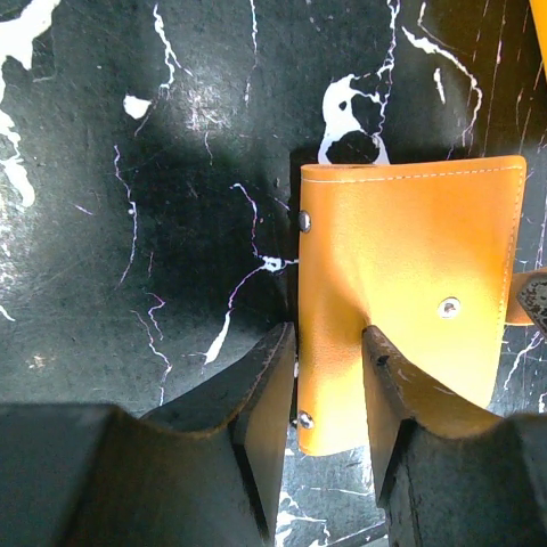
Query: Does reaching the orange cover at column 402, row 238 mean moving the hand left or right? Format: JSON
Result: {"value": "right"}
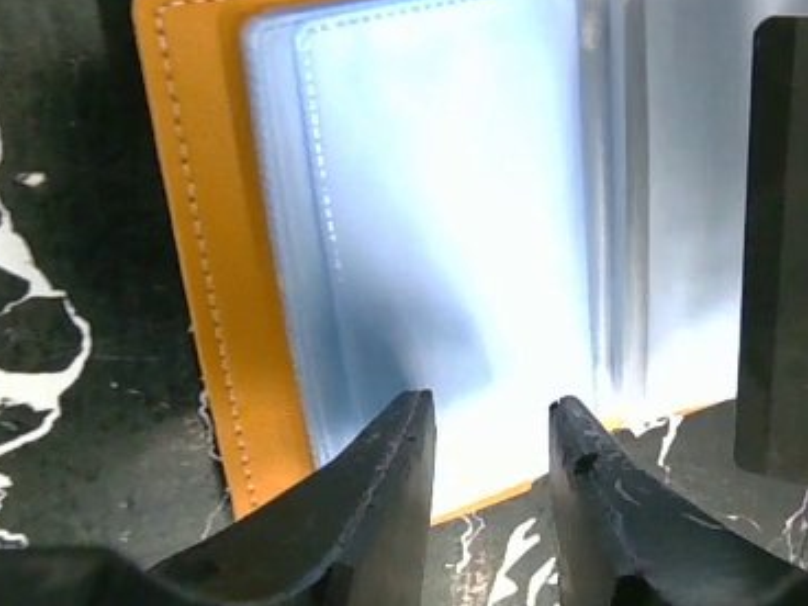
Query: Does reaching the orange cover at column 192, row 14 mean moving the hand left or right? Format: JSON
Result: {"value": "left"}
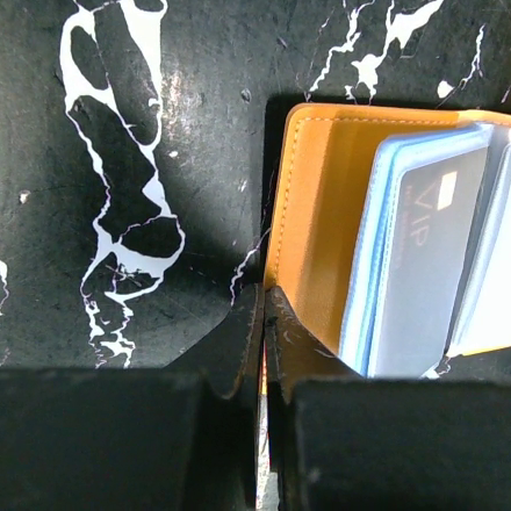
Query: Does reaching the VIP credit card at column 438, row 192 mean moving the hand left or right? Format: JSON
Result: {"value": "right"}
